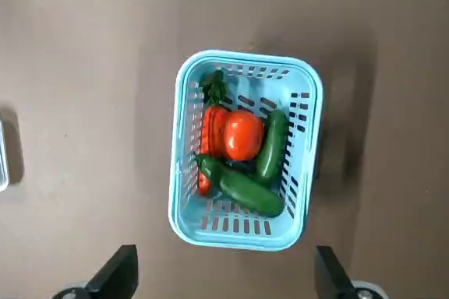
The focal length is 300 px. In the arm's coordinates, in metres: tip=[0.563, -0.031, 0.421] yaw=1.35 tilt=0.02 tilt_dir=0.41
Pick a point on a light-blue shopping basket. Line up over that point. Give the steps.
Light-blue shopping basket: pixel (263, 83)
Where the gripper would land: (237, 148)
Gap right in the picture ≈ 0.047 m
Gap up in the picture ≈ 0.108 m
Picture right, in the arm's axes = (cos(yaw), sin(yaw)) = (cos(1.35), sin(1.35)) = (0.219, 0.976)
Picture up, in the arm's axes = (-sin(yaw), cos(yaw)) = (-0.976, 0.219)
Move = gap right · picture right + gap up · picture up = 0.047 · (0.219, 0.976) + 0.108 · (-0.976, 0.219) = (-0.095, 0.070) m
Goal = tip + move = (0.563, -0.031) + (-0.095, 0.070) = (0.468, 0.039) m
Distance to move = √((-0.095)² + 0.070²) = 0.118 m
Lined up already (within 0.02 m)? 0.118 ≥ 0.02, so no
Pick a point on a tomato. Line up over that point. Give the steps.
Tomato: pixel (242, 135)
Where the gripper would land: (237, 148)
Gap right in the picture ≈ 0.009 m
Gap up in the picture ≈ 0.019 m
Picture right, in the arm's axes = (cos(yaw), sin(yaw)) = (cos(1.35), sin(1.35)) = (0.219, 0.976)
Picture up, in the arm's axes = (-sin(yaw), cos(yaw)) = (-0.976, 0.219)
Move = gap right · picture right + gap up · picture up = 0.009 · (0.219, 0.976) + 0.019 · (-0.976, 0.219) = (-0.017, 0.013) m
Goal = tip + move = (0.563, -0.031) + (-0.017, 0.013) = (0.546, -0.018) m
Distance to move = √((-0.017)² + 0.013²) = 0.021 m
Lined up already (within 0.02 m)? 0.021 ≥ 0.02, so no
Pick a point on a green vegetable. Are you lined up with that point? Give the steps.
Green vegetable: pixel (234, 184)
Where the gripper would land: (237, 148)
Gap right in the picture ≈ -0.006 m
Gap up in the picture ≈ -0.062 m
Picture right, in the arm's axes = (cos(yaw), sin(yaw)) = (cos(1.35), sin(1.35)) = (0.219, 0.976)
Picture up, in the arm's axes = (-sin(yaw), cos(yaw)) = (-0.976, 0.219)
Move = gap right · picture right + gap up · picture up = -0.006 · (0.219, 0.976) + (-0.062) · (-0.976, 0.219) = (0.059, -0.019) m
Goal = tip + move = (0.563, -0.031) + (0.059, -0.019) = (0.622, -0.050) m
Distance to move = √(0.059² + (-0.019)²) = 0.062 m
Lined up (within 0.02 m)? 0.062 ≥ 0.02, so no
